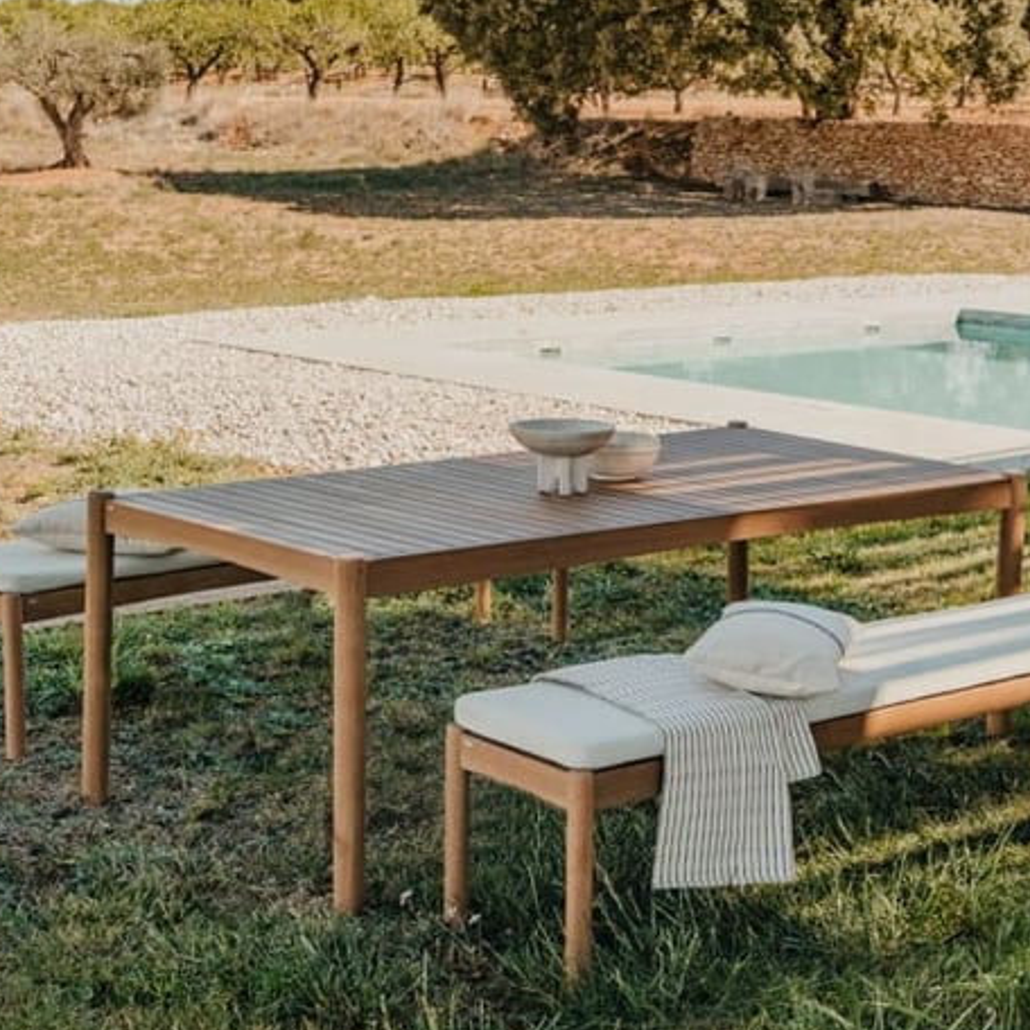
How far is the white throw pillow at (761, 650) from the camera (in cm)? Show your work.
Edges: (685, 652), (840, 683)
Actual span ~ 19.1 cm
Span in the image = sqrt((840 - 685)**2 + (683 - 652)**2) = 158 px
Focal length ~ 2090 px
Depth = focal length * actual span / span in the image = 2090 * 19.1 / 158 = 252.7 cm
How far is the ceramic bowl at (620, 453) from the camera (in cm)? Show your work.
Edges: (590, 458), (659, 458)
Actual span ~ 10.6 cm
Span in the image = 659 - 590 = 69 px
Depth = focal length * actual span / span in the image = 2090 * 10.6 / 69 = 321.1 cm
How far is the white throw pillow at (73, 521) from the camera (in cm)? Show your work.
Edges: (15, 535), (170, 546)
Actual span ~ 25.3 cm
Span in the image = sqrt((170 - 15)**2 + (546 - 535)**2) = 155 px
Depth = focal length * actual span / span in the image = 2090 * 25.3 / 155 = 341.1 cm
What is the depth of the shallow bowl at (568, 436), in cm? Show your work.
Edges: (510, 434), (614, 434)
Actual span ~ 15.3 cm
Span in the image = 614 - 510 = 104 px
Depth = focal length * actual span / span in the image = 2090 * 15.3 / 104 = 307.5 cm
